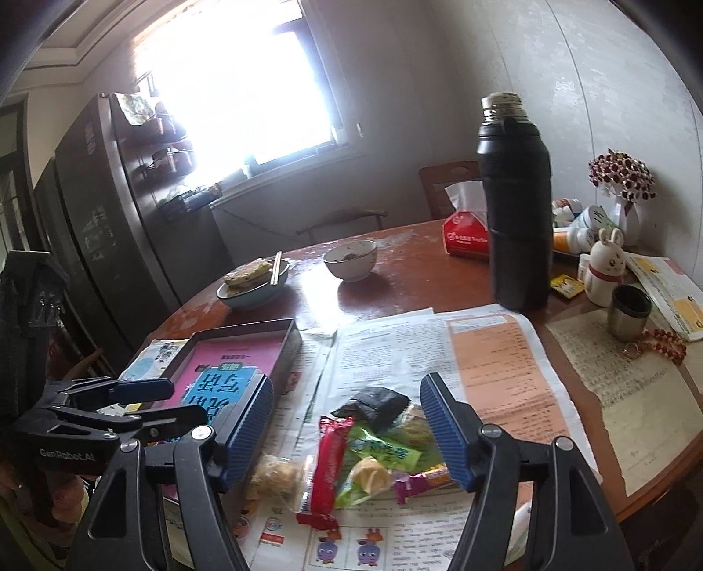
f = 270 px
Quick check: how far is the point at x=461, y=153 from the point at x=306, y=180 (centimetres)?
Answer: 85.0 centimetres
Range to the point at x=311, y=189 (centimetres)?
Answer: 132.9 centimetres
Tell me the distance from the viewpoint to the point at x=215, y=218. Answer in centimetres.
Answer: 137.6 centimetres
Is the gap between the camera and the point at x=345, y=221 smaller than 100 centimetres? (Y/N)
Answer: N
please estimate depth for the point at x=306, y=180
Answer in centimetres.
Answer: 130.7 centimetres
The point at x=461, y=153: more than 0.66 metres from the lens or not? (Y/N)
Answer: Y
